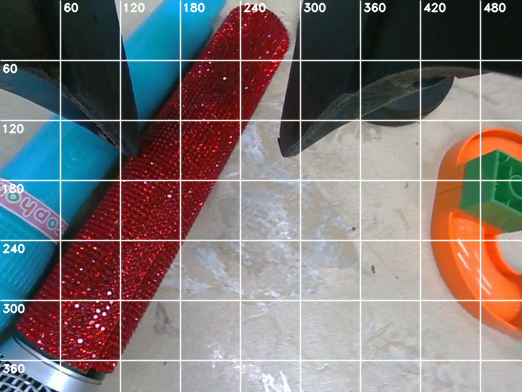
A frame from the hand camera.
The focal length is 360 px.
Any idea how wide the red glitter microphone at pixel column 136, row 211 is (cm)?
Roughly 3.6 cm
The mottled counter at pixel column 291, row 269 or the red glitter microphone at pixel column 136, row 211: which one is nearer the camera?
The red glitter microphone
